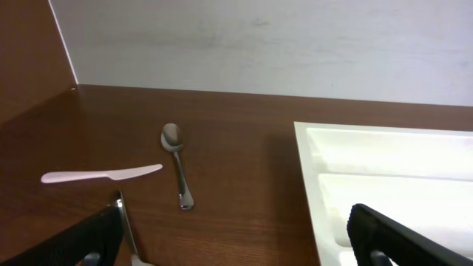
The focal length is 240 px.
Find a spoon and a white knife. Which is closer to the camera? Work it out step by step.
Spoon: pixel (171, 135), depth ≈ 42.2 cm
White knife: pixel (117, 174), depth ≈ 36.4 cm
Compare the depths: 36.4 < 42.2
Closer to the camera: white knife
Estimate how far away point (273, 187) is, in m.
0.343
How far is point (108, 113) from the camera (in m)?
0.540
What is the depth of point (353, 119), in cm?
50.8
